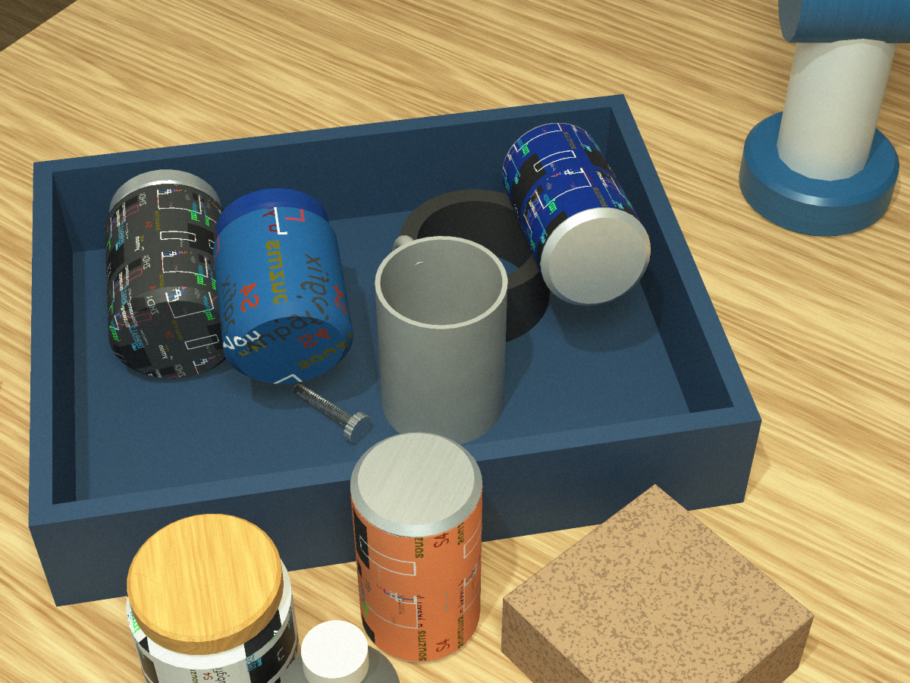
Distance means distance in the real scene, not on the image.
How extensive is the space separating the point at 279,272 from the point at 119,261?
0.424 feet

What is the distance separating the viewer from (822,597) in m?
0.846

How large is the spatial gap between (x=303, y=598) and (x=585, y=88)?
1.650 ft

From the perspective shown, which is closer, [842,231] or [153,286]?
[153,286]

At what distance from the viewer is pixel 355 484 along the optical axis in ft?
2.459

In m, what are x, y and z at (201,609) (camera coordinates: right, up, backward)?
(-0.115, -0.122, -0.686)

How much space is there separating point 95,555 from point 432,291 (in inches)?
10.09

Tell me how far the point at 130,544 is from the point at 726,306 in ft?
1.392

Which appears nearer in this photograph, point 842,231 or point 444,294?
point 444,294

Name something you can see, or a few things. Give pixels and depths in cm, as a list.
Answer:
- box [653, 607]: 77.9 cm

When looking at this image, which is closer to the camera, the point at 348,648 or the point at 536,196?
the point at 348,648

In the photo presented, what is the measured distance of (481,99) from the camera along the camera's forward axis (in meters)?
1.159

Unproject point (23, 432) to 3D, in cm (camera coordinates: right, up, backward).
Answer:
(-26.6, -5.6, -93.0)

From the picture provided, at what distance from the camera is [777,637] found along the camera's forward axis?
2.514 ft

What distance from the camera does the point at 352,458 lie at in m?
0.912

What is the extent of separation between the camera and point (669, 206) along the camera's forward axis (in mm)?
960

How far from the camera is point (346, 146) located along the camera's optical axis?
1014 mm

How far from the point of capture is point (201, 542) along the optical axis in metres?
0.711
